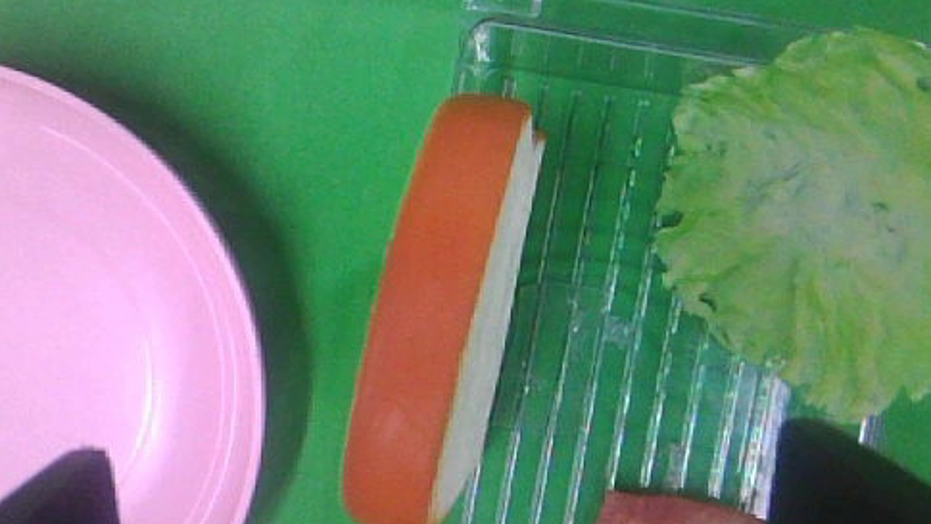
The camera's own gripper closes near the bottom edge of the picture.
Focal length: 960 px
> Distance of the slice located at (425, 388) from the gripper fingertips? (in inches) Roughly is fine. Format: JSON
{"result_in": 3}
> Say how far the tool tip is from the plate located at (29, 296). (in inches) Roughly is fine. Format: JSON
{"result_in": 9}
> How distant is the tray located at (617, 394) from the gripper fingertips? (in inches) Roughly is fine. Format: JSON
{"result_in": 8}
